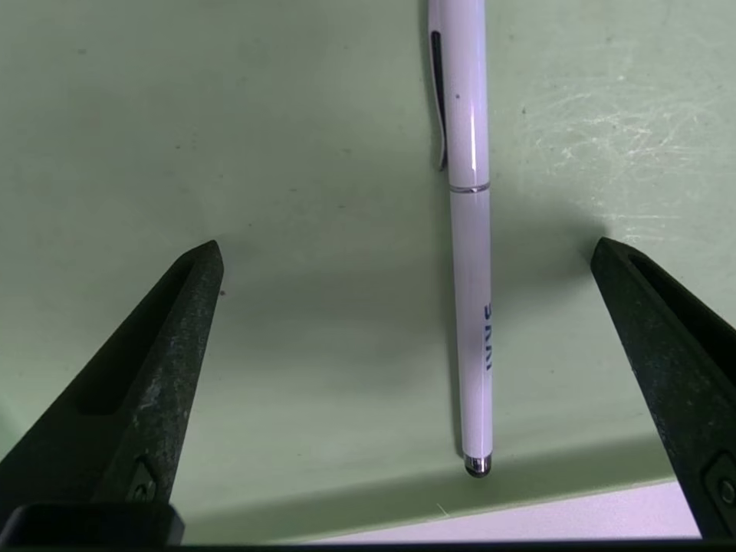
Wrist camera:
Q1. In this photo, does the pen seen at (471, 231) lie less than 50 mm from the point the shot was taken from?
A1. no

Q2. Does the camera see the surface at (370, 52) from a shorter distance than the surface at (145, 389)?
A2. no

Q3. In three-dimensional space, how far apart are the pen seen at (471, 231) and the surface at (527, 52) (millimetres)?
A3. Somewhere around 42 mm.

